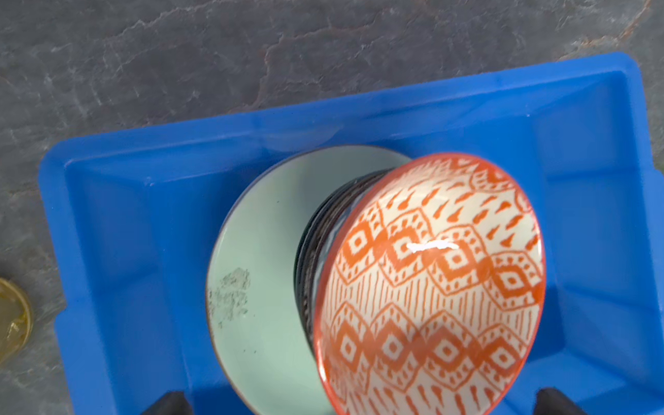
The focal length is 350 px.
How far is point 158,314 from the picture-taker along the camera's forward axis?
0.826 feet

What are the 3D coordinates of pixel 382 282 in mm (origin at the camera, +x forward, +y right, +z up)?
(184, 28, -37)

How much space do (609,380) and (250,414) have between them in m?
0.291

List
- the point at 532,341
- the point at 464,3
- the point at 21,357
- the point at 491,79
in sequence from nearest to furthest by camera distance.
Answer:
the point at 532,341, the point at 491,79, the point at 21,357, the point at 464,3

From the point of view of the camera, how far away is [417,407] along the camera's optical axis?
6.21 inches

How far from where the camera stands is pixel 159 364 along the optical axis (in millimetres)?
239

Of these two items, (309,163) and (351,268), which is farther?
(309,163)

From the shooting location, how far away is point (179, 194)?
0.277 meters

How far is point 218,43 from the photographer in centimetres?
28.7

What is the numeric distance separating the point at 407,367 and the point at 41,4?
34.5 cm

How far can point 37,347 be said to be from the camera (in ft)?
0.894

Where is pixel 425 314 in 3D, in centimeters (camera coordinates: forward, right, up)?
(19.0, 5.3, -5.6)

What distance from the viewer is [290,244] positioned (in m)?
0.257

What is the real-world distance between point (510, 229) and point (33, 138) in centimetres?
32.8

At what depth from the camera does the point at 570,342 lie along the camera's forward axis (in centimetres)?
31.1

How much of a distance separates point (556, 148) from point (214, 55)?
29.5 cm

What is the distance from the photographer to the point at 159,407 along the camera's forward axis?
8.7cm

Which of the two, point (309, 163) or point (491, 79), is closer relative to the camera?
point (491, 79)

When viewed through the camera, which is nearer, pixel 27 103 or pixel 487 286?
pixel 487 286

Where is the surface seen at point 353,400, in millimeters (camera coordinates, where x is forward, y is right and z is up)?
(139, 9, -73)

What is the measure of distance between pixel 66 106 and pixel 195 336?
0.187 meters

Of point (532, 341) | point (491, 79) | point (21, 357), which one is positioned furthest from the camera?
point (21, 357)

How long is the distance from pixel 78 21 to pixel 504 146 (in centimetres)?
35.8
